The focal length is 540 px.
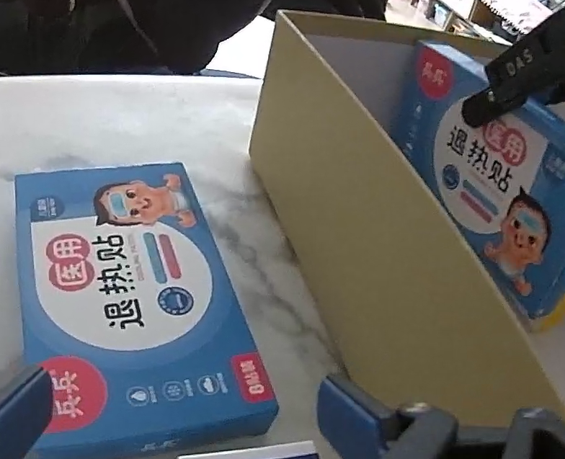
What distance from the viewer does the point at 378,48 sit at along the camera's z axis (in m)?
0.360

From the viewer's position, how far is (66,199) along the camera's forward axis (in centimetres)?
28.2

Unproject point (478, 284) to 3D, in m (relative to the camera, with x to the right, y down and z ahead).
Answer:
(0.068, 0.018, 0.177)

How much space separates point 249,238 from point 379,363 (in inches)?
4.90

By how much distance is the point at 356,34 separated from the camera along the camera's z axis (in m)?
0.347

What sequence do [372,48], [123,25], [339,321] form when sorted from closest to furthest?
[339,321]
[372,48]
[123,25]

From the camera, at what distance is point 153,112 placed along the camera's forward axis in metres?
0.410

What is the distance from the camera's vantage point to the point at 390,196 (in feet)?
0.741

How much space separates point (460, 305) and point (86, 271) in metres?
0.173

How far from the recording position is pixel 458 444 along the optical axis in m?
0.092

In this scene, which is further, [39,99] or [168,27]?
[168,27]

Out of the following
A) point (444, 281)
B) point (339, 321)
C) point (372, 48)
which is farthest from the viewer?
point (372, 48)

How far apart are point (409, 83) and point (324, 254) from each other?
0.165 meters

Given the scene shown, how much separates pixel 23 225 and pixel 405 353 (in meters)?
0.201

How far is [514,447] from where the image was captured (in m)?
0.082

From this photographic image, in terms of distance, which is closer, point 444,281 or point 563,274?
point 444,281

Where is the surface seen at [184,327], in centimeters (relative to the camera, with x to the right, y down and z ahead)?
(-4.5, 4.5, 24.3)

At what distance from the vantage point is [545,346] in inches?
12.79

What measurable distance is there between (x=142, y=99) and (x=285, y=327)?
0.237m

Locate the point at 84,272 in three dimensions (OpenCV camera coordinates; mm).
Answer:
(-96, 21, 250)

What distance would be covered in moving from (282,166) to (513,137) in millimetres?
145

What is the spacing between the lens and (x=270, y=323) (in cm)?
28.8

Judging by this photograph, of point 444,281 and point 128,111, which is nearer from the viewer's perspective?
point 444,281
